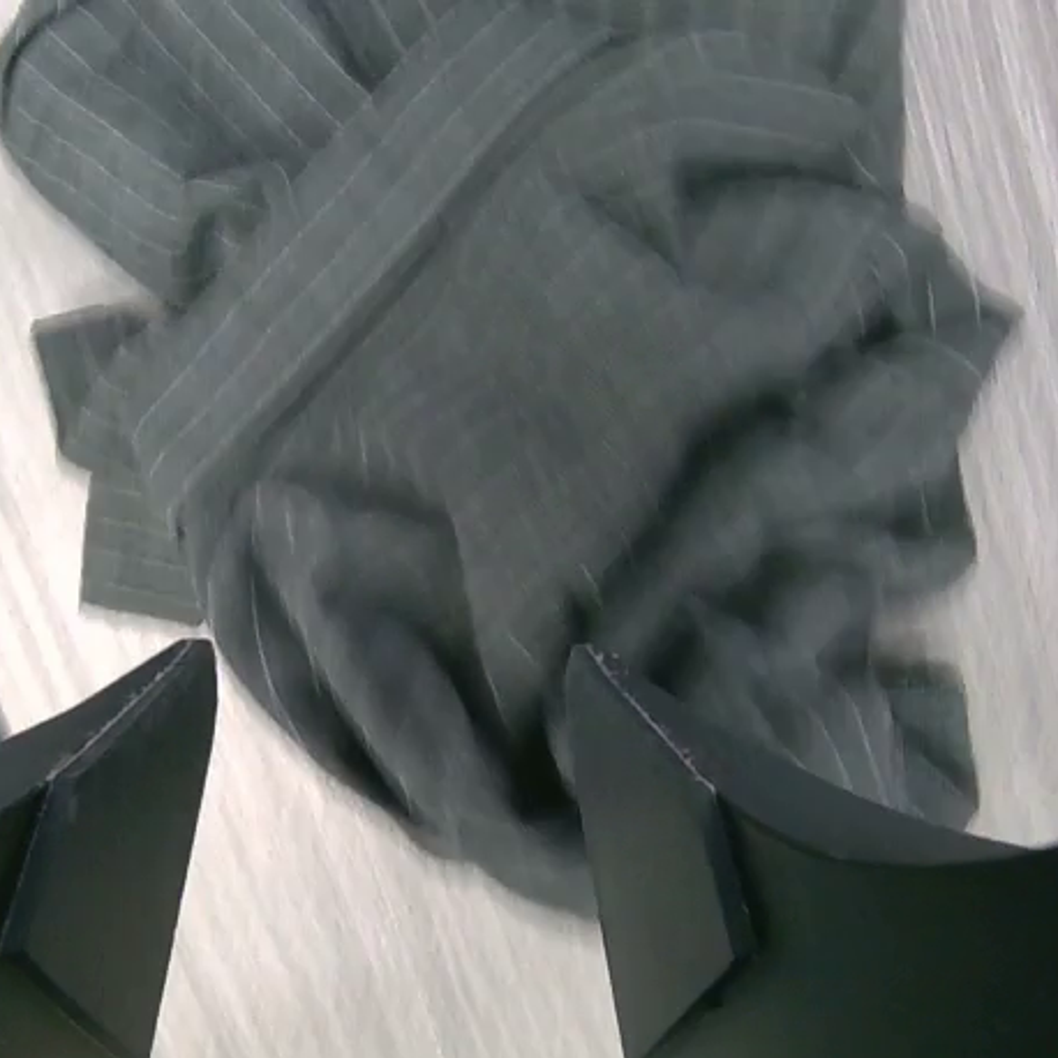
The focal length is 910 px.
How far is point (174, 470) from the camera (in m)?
0.244
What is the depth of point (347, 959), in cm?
33.9
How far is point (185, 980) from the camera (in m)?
0.350
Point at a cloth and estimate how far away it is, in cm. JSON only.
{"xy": [567, 336], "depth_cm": 22.6}
